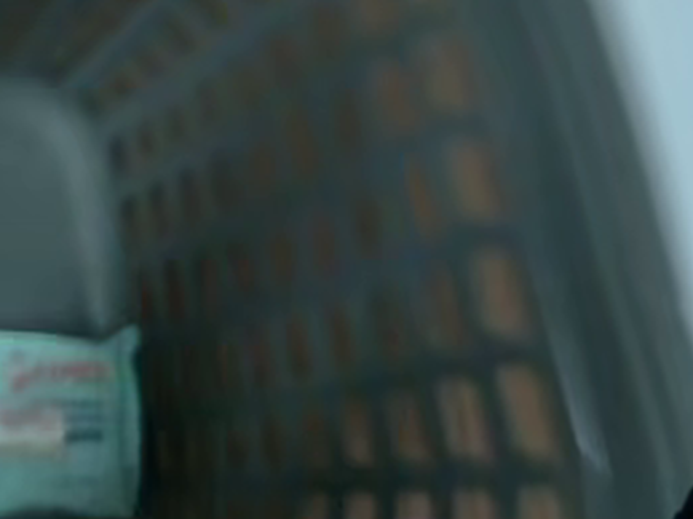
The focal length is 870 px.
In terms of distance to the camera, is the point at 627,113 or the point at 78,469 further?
the point at 78,469

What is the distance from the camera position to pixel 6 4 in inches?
12.94

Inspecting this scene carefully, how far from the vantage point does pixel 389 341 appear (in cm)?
29.0

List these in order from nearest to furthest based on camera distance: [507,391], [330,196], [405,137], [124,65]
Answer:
[507,391] → [405,137] → [330,196] → [124,65]

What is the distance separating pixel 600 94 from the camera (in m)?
0.249

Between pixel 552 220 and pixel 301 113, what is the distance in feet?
0.341

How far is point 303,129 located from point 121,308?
0.452ft

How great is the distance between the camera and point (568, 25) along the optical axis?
25.1 cm

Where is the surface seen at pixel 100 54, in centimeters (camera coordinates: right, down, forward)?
(-10.8, -9.0, 36.9)

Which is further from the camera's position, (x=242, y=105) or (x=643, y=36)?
(x=643, y=36)

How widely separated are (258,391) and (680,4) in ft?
1.342

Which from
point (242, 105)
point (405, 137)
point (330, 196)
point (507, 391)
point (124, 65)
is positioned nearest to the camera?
point (507, 391)

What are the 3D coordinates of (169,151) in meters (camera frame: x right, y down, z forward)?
(-0.077, -0.047, 0.367)

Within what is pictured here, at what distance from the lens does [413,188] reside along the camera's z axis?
27.9cm

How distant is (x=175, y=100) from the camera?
358mm

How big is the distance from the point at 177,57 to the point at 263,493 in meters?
0.177

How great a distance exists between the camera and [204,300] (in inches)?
14.10

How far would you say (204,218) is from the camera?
1.162 ft

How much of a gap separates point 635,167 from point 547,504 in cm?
9.5

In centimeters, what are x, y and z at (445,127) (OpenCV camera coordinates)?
(2.9, -4.0, 26.9)

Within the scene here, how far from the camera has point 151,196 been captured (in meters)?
0.379

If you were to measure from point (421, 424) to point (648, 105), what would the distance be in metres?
0.399

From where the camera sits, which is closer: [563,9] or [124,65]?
[563,9]
